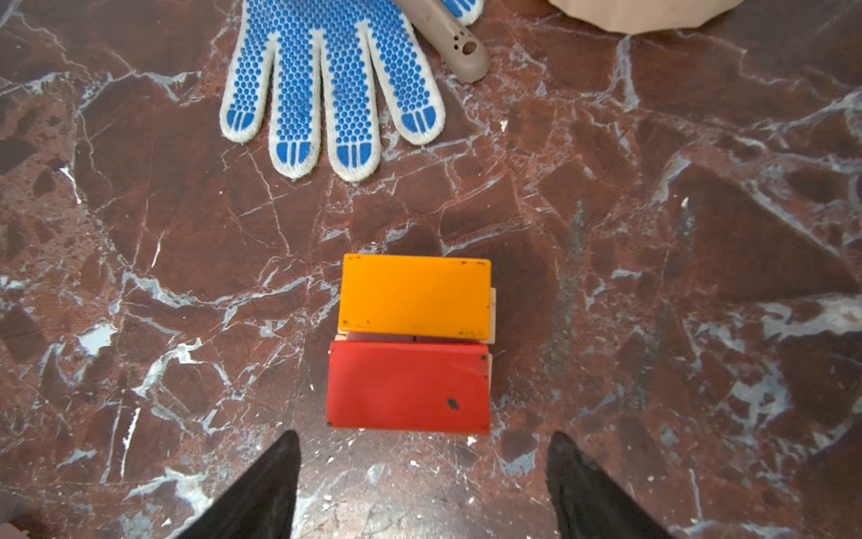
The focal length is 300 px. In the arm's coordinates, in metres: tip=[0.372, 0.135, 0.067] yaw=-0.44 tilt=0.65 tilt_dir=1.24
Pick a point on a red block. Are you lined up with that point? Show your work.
Red block: at (407, 384)
Going straight down, the gripper lands at: (419, 431)
Error right in the picture ≈ -0.004 m
Error up in the picture ≈ 0.015 m
Picture right, in the arm's axes = (cos(yaw), sin(yaw)) = (cos(-0.44), sin(-0.44)) = (0.905, -0.426)
Picture up, in the arm's axes = (-sin(yaw), cos(yaw)) = (0.426, 0.905)
Move = error right * picture right + error up * picture up = -0.004 * (0.905, -0.426) + 0.015 * (0.426, 0.905) = (0.003, 0.015) m
Target = tip + move = (0.372, 0.135) + (0.003, 0.015) = (0.375, 0.150) m
Distance to move = sqrt(0.003^2 + 0.015^2) = 0.015 m
Lined up (within 0.02 m)? 0.015 < 0.02, so yes
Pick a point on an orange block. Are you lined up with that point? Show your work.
Orange block: at (415, 296)
Going straight down, the gripper lands at: (419, 431)
Error right in the picture ≈ -0.001 m
Error up in the picture ≈ 0.045 m
Picture right, in the arm's axes = (cos(yaw), sin(yaw)) = (cos(-0.44), sin(-0.44)) = (0.905, -0.426)
Picture up, in the arm's axes = (-sin(yaw), cos(yaw)) = (0.426, 0.905)
Move = error right * picture right + error up * picture up = -0.001 * (0.905, -0.426) + 0.045 * (0.426, 0.905) = (0.018, 0.041) m
Target = tip + move = (0.372, 0.135) + (0.018, 0.041) = (0.390, 0.176) m
Distance to move = sqrt(0.018^2 + 0.041^2) = 0.045 m
Lined up (within 0.02 m)? 0.045 >= 0.02, so no
